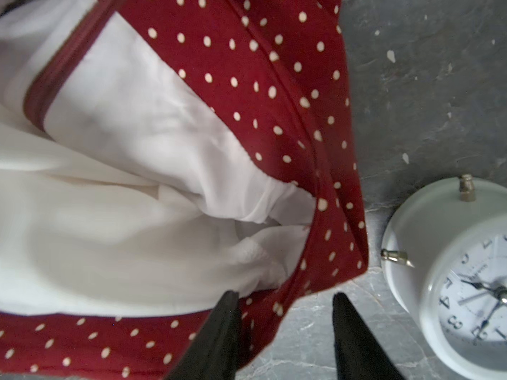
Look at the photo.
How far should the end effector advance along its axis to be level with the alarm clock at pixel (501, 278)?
Estimated 0.018 m.
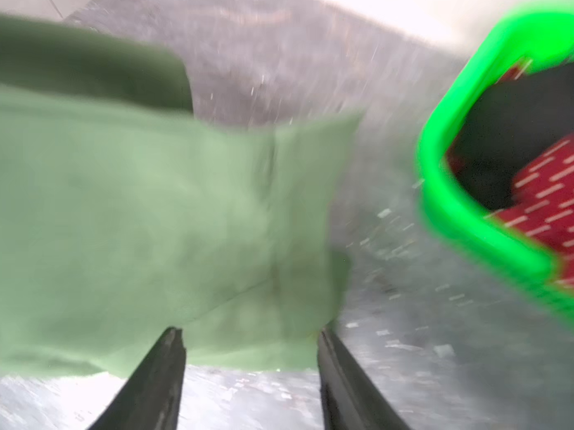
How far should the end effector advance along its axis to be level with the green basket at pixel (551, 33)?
Estimated 0.246 m.
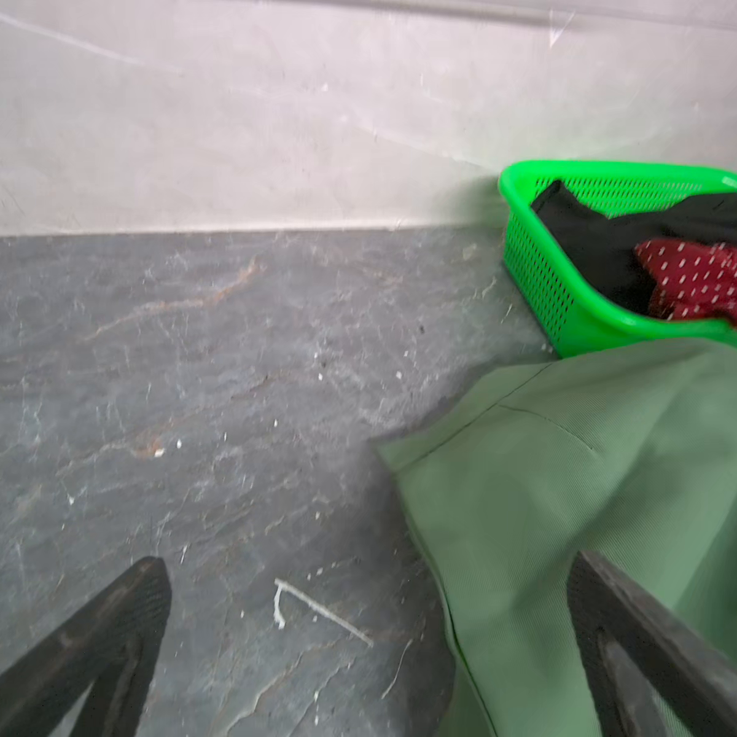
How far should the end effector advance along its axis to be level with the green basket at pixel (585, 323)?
Estimated 0.270 m.
